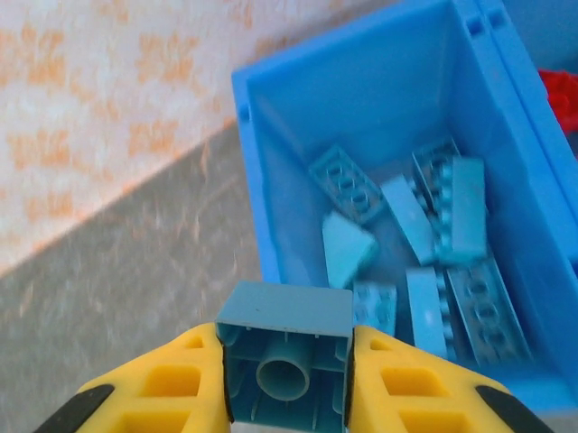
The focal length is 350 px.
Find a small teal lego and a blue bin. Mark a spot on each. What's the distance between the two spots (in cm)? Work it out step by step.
Small teal lego: pixel (352, 247), depth ≈ 26.0 cm
Blue bin: pixel (414, 76), depth ≈ 25.2 cm
Offset in the image plane ≈ 13.1 cm
Depth offset = 26.0 - 25.2 = 0.8 cm
Straight-line distance = √(offset in the image plane² + depth offset²) = √(13.1² + 0.8²) = 13.1 cm
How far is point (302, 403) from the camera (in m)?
0.089
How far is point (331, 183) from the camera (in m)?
0.292
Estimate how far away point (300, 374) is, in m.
0.087
